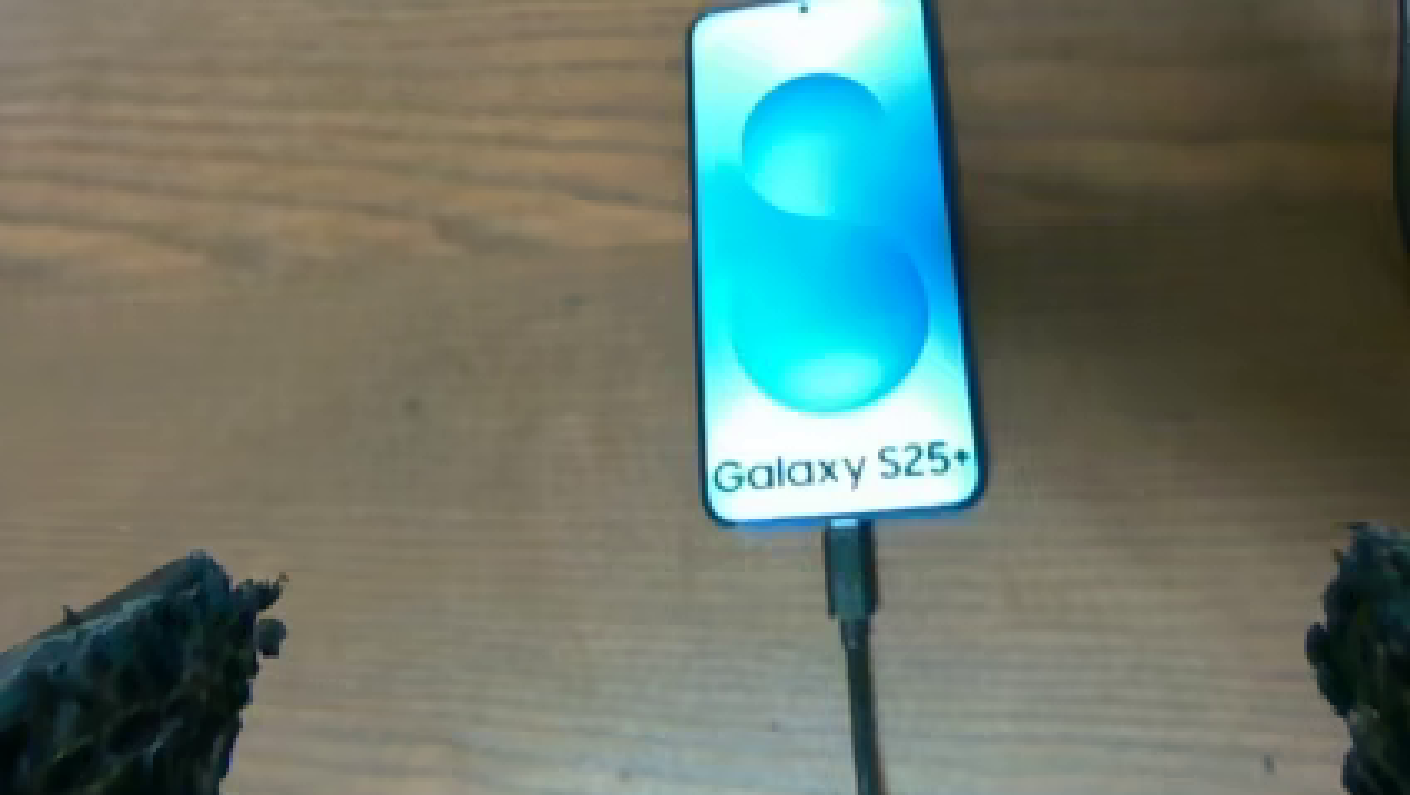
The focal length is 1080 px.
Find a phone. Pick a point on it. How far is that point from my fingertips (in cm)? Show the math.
Where the fingertips would meet: at (759, 658), depth ≈ 9.5 cm
Phone: at (833, 330), depth ≈ 29.5 cm
Forward = object depth − fingertip depth = 29.5 − 9.5 = 20.0 cm
Right of the fingertips ≈ 2.0 cm
Down from the fingertips ≈ -1.6 cm
Distance = √(forward² + right² + down²) = √(20.0² + 2.0² + (-1.6)²) = 20.2 cm
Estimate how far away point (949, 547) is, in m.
0.280
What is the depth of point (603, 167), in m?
0.335
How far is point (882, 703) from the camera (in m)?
0.271
